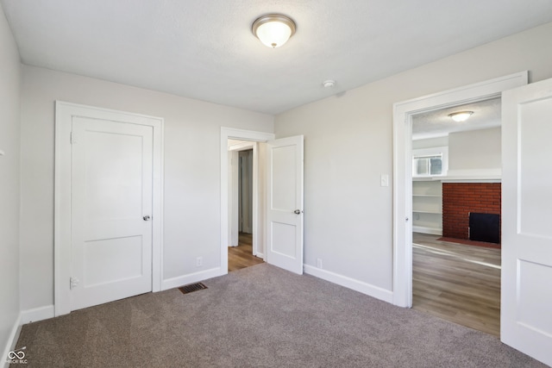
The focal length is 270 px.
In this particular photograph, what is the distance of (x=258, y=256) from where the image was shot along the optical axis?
15.3 ft

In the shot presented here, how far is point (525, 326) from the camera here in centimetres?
195

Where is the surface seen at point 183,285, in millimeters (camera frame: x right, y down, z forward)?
(-1168, 1282, 3350)

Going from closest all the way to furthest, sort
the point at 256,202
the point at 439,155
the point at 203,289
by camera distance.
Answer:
the point at 203,289 → the point at 256,202 → the point at 439,155

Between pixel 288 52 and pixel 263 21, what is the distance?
0.51 m

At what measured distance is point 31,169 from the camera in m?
2.46

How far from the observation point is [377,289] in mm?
2973

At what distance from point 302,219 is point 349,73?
75.9 inches

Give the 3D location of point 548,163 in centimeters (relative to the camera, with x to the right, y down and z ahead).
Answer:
(185, -14, 181)

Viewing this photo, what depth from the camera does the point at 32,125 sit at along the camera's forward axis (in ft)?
8.13

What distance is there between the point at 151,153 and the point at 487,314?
3928mm

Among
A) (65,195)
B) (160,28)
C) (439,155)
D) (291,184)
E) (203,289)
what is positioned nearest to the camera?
(160,28)

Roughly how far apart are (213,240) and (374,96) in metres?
2.74

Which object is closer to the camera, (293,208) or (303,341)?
(303,341)

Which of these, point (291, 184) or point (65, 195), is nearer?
point (65, 195)

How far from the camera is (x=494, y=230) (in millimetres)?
5598

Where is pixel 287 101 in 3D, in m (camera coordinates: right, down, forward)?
(0.16, -1.14, 3.65)

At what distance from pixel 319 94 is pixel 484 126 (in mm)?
4285

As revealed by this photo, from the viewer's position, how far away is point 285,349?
205 cm

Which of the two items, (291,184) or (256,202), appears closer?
(291,184)

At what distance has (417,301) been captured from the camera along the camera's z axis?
9.57 feet

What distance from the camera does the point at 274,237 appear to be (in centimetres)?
413

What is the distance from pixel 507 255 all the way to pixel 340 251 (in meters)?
1.66
